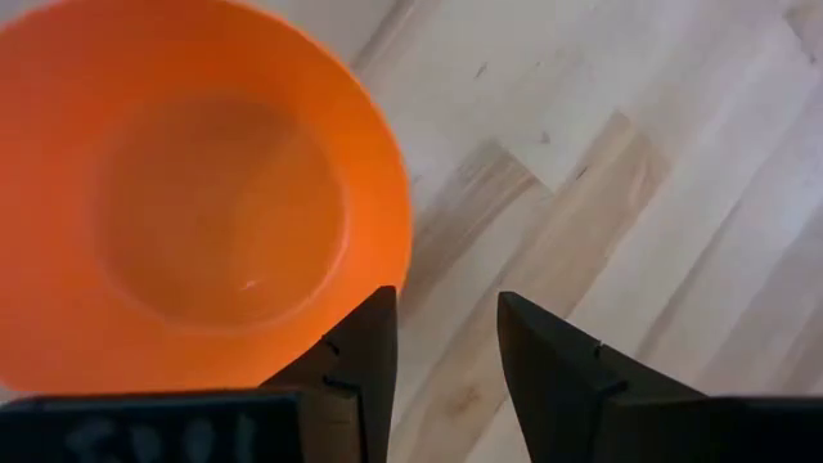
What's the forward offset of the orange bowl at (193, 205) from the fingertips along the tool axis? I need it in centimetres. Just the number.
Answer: 5.0
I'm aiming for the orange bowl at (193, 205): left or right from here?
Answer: left
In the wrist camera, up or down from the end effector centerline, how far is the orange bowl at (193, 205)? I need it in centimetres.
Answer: up 1.4
